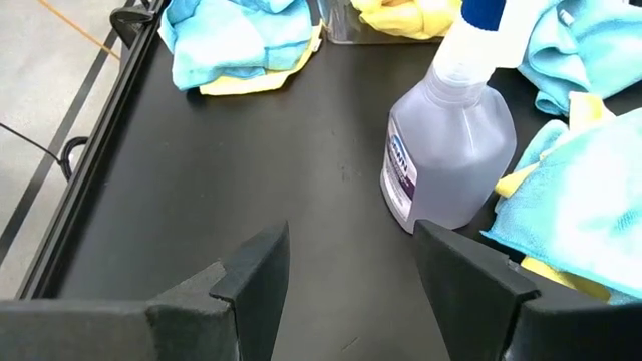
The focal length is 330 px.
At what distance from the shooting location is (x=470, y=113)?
0.767 ft

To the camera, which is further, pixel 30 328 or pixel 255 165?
pixel 255 165

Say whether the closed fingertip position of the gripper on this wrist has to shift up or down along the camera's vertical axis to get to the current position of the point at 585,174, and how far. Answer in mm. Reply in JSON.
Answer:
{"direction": "up", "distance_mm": 26}

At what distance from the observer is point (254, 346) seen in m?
0.07

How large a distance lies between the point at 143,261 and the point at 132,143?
17.6 centimetres

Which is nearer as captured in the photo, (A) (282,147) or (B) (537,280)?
(B) (537,280)

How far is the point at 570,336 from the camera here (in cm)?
4.8

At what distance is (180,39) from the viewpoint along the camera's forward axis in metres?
0.44

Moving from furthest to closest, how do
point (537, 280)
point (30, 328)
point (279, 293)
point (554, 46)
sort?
1. point (554, 46)
2. point (279, 293)
3. point (537, 280)
4. point (30, 328)

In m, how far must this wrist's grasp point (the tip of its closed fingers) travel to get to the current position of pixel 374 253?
0.24

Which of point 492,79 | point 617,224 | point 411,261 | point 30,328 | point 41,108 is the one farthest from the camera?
point 41,108

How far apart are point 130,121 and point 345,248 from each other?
36.1 centimetres

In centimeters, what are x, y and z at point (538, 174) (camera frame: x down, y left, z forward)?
(-0.8, -17.7, 26.6)

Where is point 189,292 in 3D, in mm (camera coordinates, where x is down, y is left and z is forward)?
(21, 26, 62)

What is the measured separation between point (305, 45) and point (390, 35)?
0.412ft

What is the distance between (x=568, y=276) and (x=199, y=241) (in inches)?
14.28

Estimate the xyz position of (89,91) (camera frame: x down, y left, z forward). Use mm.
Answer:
(-523, 1323, 1818)

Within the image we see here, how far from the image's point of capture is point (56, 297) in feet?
1.15

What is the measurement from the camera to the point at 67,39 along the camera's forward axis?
2.08 m

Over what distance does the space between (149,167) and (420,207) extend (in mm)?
343

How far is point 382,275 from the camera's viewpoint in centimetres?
32.5

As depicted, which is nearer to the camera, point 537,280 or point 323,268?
point 537,280

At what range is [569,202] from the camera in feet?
0.77

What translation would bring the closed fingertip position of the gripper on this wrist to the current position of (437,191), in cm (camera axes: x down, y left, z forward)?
(-1.4, -8.2, 15.3)

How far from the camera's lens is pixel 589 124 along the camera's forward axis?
0.35 meters

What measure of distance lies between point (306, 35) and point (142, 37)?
0.28 meters

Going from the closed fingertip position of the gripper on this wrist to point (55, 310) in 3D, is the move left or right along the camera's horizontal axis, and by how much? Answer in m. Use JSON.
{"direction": "left", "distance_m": 0.039}
